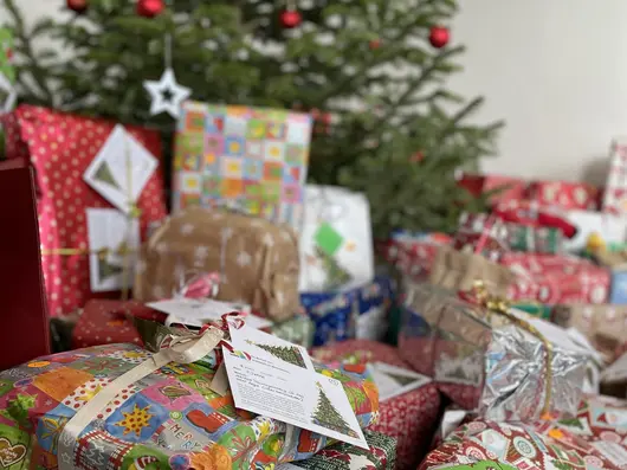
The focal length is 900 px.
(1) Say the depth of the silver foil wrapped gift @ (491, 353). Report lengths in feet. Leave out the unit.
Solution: 4.1
